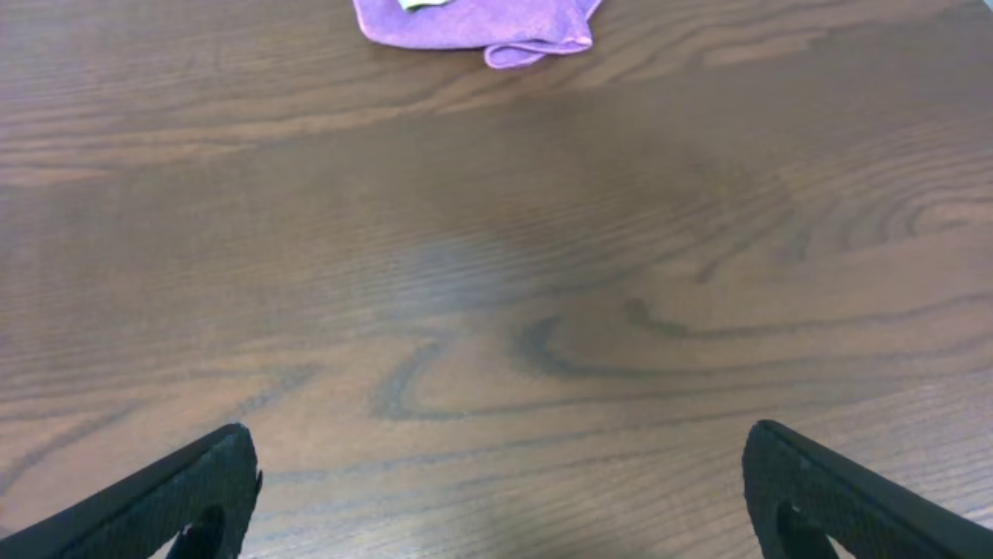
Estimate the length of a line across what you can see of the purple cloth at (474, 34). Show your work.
True size ≈ 17.9 cm
Opposite edges: (365, 34), (590, 34)
Size in the image = 590 - 365 = 225 px
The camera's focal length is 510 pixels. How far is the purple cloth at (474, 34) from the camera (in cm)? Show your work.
Distance from the camera = focal length × true size / size in the image = 510 × 17.9 / 225 = 40.6 cm
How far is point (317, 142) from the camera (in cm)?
38.2
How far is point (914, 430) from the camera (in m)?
0.306
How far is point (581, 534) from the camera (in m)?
0.284
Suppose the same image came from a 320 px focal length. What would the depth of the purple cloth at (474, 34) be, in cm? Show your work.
Distance from the camera = focal length × true size / size in the image = 320 × 17.9 / 225 = 25.5 cm
